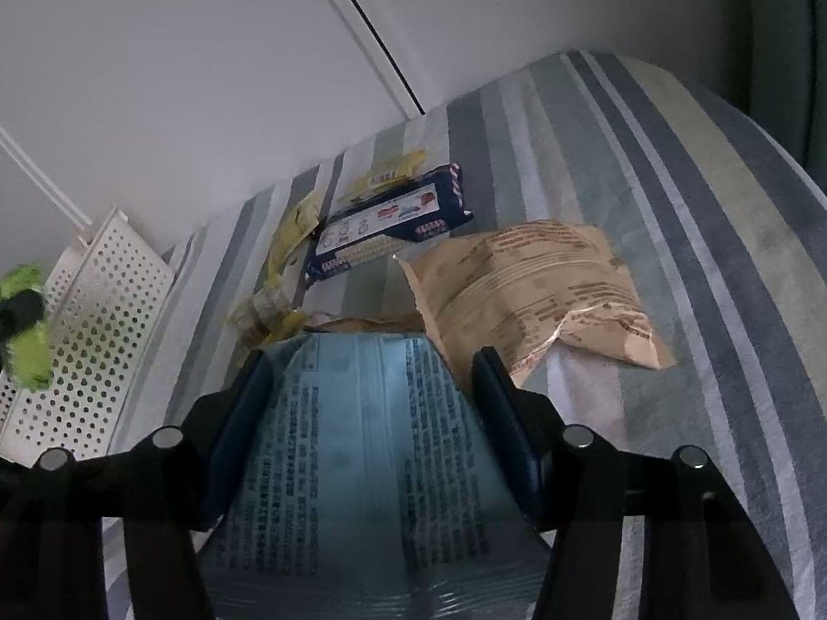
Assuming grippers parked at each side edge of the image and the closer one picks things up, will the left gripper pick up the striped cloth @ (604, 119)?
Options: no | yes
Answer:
no
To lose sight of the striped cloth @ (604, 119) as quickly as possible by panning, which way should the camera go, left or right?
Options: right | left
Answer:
left
